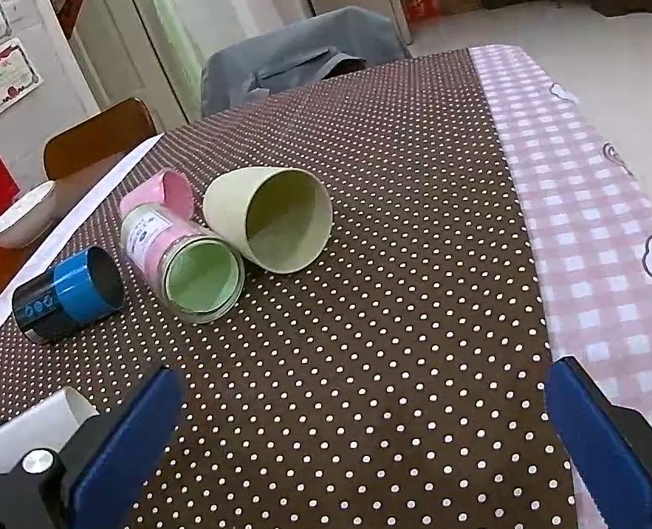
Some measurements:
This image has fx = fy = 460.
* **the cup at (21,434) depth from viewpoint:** 17.8 cm.
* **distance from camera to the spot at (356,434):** 22.8 cm.
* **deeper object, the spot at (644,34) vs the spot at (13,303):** The spot at (644,34).
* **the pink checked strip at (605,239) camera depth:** 26.1 cm.
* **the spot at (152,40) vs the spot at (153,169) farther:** The spot at (152,40).
